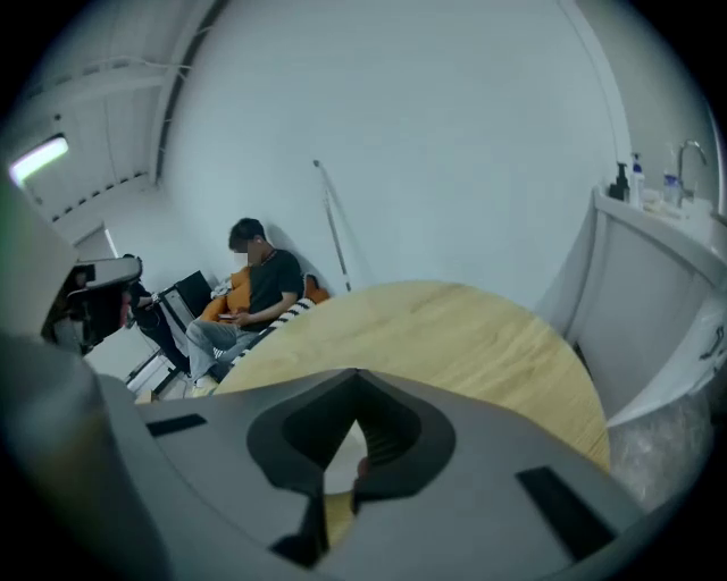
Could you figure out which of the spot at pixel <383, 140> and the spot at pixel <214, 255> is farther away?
the spot at pixel <214, 255>
